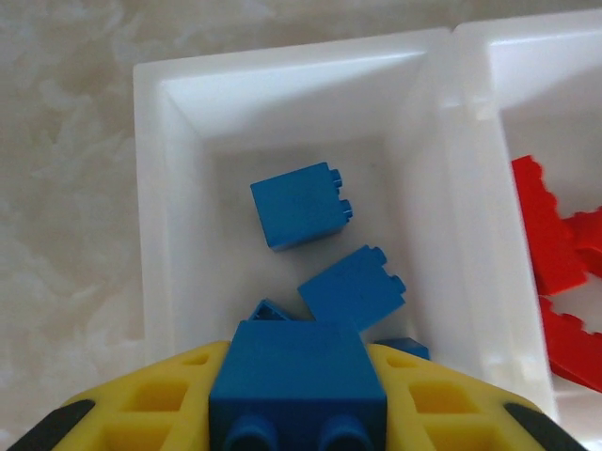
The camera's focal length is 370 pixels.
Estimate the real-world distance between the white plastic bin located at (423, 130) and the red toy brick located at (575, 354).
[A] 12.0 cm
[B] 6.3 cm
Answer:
A
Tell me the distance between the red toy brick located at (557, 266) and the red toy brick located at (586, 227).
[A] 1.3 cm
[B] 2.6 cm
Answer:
B
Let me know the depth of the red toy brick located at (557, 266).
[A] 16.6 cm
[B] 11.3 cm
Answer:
A
